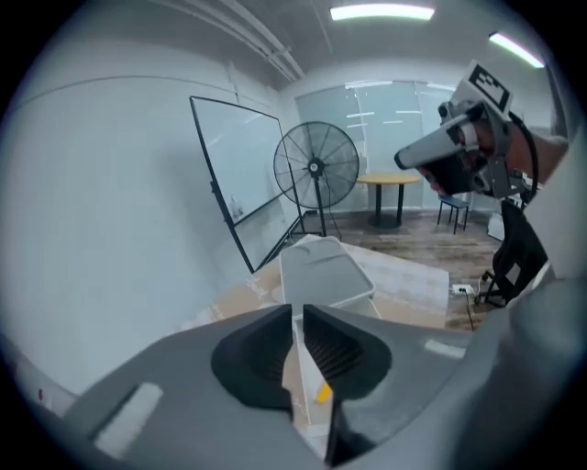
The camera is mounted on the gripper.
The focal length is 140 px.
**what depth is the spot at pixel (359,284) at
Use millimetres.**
275 millimetres

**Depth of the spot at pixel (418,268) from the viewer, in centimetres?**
33.7 centimetres

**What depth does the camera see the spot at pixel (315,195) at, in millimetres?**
1317 millimetres

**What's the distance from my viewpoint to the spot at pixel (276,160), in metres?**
1.145 metres

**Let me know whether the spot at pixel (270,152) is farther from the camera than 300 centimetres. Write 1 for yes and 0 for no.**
0

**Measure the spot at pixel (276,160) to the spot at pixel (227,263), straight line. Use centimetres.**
102.4 centimetres

